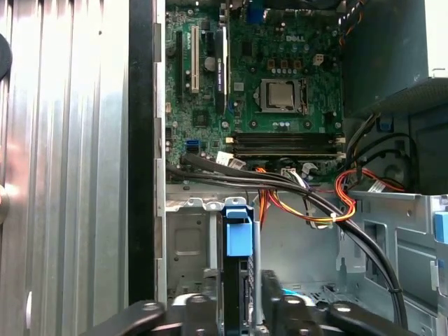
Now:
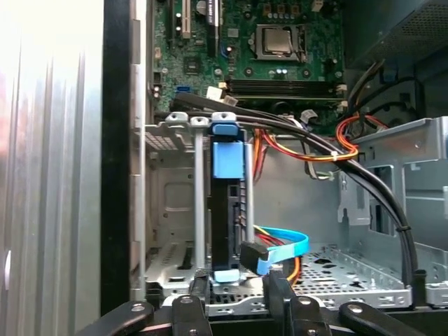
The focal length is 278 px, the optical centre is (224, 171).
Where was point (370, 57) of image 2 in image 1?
[367, 112]
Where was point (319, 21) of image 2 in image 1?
[320, 74]
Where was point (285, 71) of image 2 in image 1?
[287, 124]
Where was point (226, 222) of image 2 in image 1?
[237, 293]
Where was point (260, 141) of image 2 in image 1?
[265, 199]
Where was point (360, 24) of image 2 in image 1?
[358, 82]
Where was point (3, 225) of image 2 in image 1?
[25, 269]
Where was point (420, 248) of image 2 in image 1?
[410, 308]
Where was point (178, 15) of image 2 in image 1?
[187, 72]
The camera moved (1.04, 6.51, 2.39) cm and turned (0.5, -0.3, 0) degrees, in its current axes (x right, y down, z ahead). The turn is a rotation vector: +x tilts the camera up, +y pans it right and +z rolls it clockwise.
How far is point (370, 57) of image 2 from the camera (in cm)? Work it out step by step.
In image 1: (367, 112)
Lens distortion: small
Corrected for the turn = (367, 112) rotated by (-0.5, 0.3, 0) degrees = (369, 114)
Shift in y = 114 - 57 = 57 px
Pixels from centre = 114 - 171 = -57 px
Depth = (focal length * move down - pixels from centre * move ahead) / shift = (278 * 6.51 - (-57) * 2.39) / 57 = (1809.78 - (-136.23)) / 57 = 1946.01 / 57 = 34.1 cm
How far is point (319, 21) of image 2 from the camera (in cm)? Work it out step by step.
In image 1: (320, 74)
Lens distortion: small
Corrected for the turn = (320, 74) rotated by (-0.5, 0.3, 0) degrees = (321, 77)
Shift in y = 77 - 21 = 56 px
Pixels from centre = 77 - 171 = -94 px
Depth = (focal length * move down - pixels from centre * move ahead) / shift = (278 * 6.51 - (-94) * 2.39) / 56 = (1809.78 - (-224.66)) / 56 = 2034.44 / 56 = 36.3 cm
